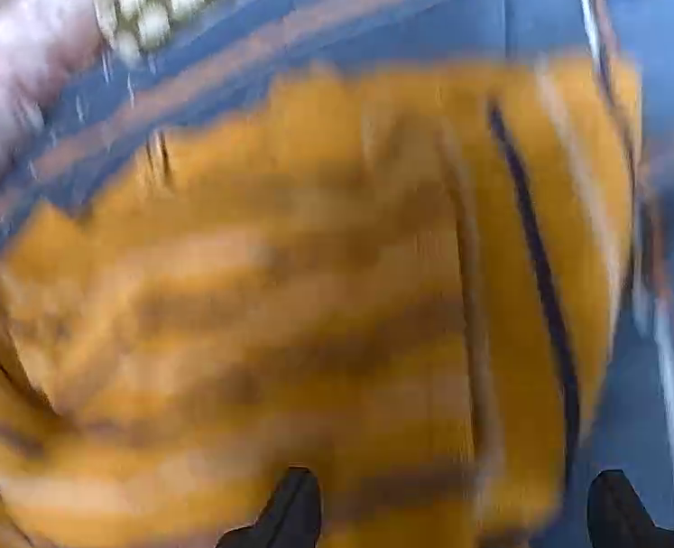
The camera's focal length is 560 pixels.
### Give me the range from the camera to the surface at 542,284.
About 139 millimetres.

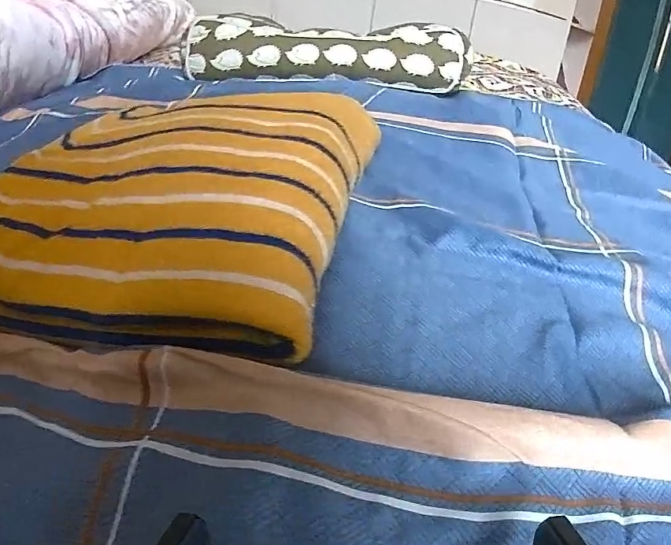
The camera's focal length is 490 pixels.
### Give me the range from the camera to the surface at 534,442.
About 150 millimetres.

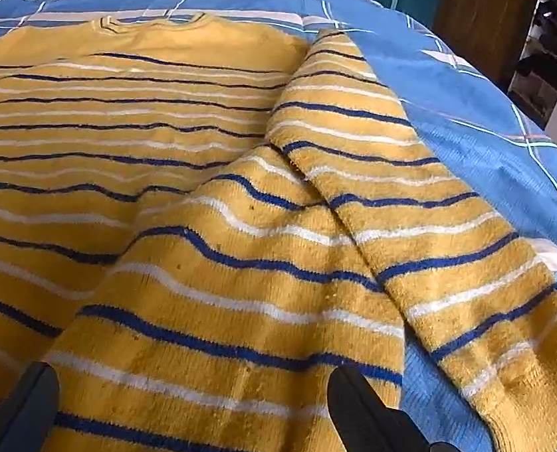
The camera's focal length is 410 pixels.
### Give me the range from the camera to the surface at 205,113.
About 278 millimetres.

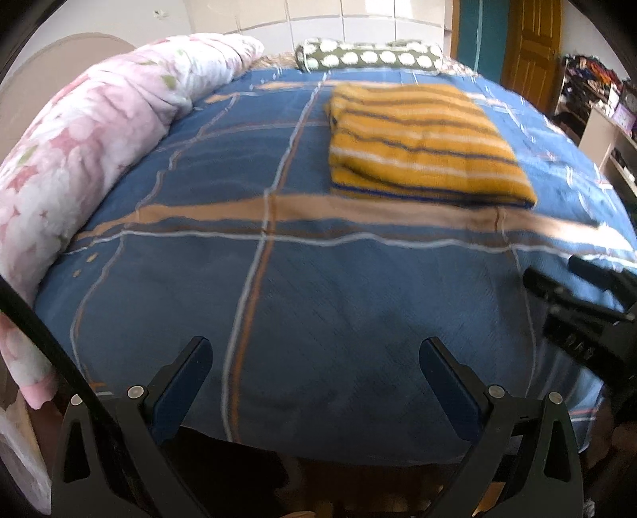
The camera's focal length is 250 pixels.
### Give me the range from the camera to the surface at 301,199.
About 208 millimetres.

